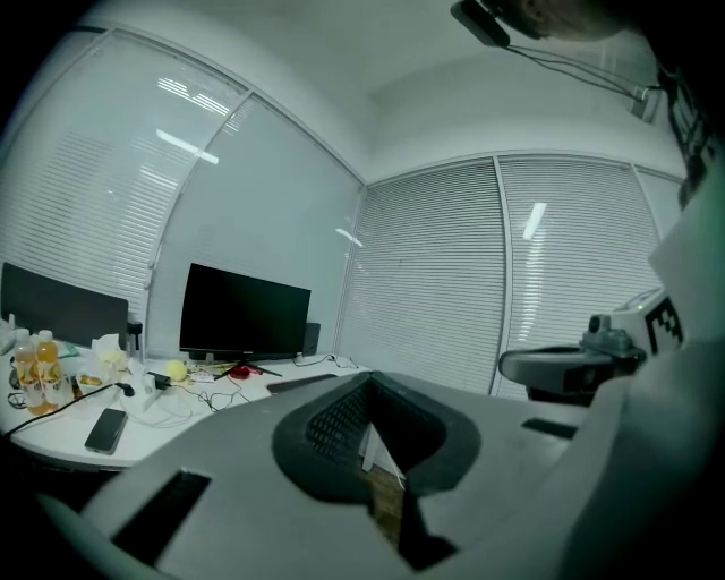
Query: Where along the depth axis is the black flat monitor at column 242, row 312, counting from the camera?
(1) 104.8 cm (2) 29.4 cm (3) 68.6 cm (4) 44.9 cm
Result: 3
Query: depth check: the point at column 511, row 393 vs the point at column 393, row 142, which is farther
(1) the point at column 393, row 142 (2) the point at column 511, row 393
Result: 1
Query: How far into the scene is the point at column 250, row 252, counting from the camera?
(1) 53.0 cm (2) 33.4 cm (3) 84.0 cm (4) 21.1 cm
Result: 3
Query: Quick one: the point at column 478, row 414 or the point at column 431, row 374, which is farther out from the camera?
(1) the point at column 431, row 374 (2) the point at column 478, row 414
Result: 1
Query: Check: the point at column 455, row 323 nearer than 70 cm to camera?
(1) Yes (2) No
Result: 2
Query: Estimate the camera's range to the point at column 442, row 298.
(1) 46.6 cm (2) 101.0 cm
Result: 2
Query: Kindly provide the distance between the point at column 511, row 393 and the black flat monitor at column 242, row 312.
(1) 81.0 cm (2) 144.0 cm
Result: 2
